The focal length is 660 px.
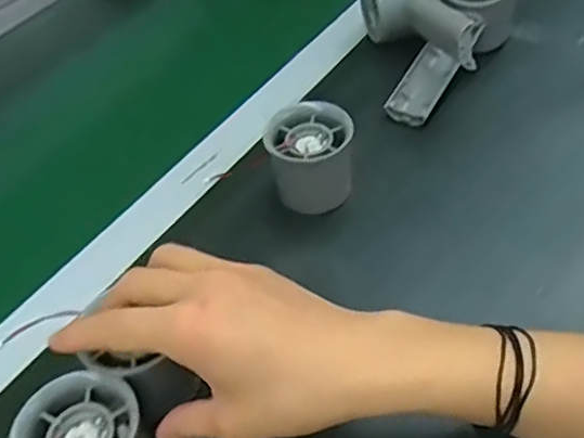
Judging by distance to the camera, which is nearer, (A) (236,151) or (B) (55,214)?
(A) (236,151)

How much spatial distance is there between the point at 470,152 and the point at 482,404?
0.803 feet

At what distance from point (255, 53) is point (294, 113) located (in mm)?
488

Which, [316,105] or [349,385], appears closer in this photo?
[349,385]

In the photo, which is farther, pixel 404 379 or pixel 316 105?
pixel 316 105

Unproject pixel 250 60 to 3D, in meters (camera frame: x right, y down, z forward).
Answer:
(-0.055, -0.214, 0.895)

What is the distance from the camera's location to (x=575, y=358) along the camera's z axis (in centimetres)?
27.0

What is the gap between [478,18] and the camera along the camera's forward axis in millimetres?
510

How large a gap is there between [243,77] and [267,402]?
27.44 inches

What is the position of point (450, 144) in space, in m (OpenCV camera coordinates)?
(0.114, -0.053, 0.472)

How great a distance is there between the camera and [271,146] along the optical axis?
41.3 centimetres

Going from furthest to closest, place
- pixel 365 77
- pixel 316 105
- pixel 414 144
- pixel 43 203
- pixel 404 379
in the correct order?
pixel 43 203 > pixel 365 77 > pixel 414 144 > pixel 316 105 > pixel 404 379

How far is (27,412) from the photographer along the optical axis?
0.295m

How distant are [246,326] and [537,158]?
0.289 m

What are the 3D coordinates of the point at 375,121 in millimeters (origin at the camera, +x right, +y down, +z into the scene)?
(63, -73, 494)

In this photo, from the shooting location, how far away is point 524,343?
10.85 inches

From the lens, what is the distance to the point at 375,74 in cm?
53.2

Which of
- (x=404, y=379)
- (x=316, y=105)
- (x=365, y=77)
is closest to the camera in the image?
(x=404, y=379)

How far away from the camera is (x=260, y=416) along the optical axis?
0.268m

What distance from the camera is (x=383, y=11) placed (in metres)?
0.532

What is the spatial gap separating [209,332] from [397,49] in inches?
13.78

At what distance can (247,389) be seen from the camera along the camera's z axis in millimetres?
267

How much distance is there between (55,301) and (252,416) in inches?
7.38
